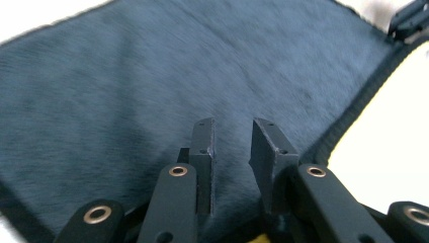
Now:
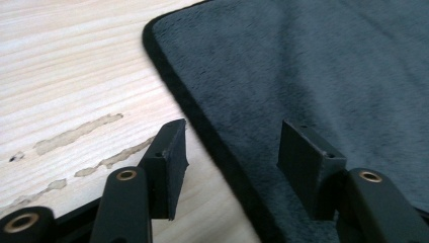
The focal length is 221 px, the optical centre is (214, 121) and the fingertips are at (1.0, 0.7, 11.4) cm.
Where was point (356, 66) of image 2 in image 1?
[202, 85]
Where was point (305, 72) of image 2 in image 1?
[147, 107]
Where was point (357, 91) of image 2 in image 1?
[202, 113]
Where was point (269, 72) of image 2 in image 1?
[106, 117]
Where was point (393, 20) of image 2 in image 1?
[236, 27]
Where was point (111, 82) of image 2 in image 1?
out of view
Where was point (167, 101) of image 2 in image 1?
out of view
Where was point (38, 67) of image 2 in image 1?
out of view
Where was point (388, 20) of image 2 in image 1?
[231, 27]
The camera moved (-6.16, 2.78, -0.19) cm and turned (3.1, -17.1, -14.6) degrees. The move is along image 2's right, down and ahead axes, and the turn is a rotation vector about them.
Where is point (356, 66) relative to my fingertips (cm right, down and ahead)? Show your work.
Match in image 1: (202, 85)
Lens distortion: small
With the camera's turn undone = (202, 85) rotated by (-3.1, 17.1, 14.6) degrees = (277, 103)
Parallax in x = 277 - 356 = -79 px
Pixels from centre = 277 - 214 = 63 px
Depth = (focal length * move right - pixels from centre * move ahead) / parallax = (221 * (-6.16) - 63 * (-0.19)) / (-79) = (-1361.36 - (-11.97)) / (-79) = -1349.39 / (-79) = 17.1 cm
Right of the camera = (x - centre x) * depth / focal length = (356 - 214) * 17.1 / 221 = 11.0 cm
Down from the camera = (y - centre y) * depth / focal length = (66 - 121) * 17.1 / 221 = -4.3 cm
Offset = (right, down, depth) - fingertips = (11.0, -4.3, 17.1) - (1.0, 0.7, 11.4) = (10.0, -5.0, 5.7) cm
Between the fingers? no
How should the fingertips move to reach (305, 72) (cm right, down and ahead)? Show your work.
Match in image 1: (147, 107)
Lens distortion: small
With the camera's turn undone = (147, 107) rotated by (-3.1, 17.1, 14.6) degrees = (218, 112)
Parallax in x = 218 - 305 = -87 px
Pixels from centre = 218 - 214 = 4 px
Depth = (focal length * move right - pixels from centre * move ahead) / parallax = (221 * (-6.16) - 4 * (-0.19)) / (-87) = (-1361.36 - (-0.76)) / (-87) = -1360.6 / (-87) = 15.6 cm
Right of the camera = (x - centre x) * depth / focal length = (305 - 214) * 15.6 / 221 = 6.4 cm
Down from the camera = (y - centre y) * depth / focal length = (72 - 121) * 15.6 / 221 = -3.5 cm
Offset = (right, down, depth) - fingertips = (6.4, -3.5, 15.6) - (1.0, 0.7, 11.4) = (5.4, -4.2, 4.2) cm
Between the fingers? no
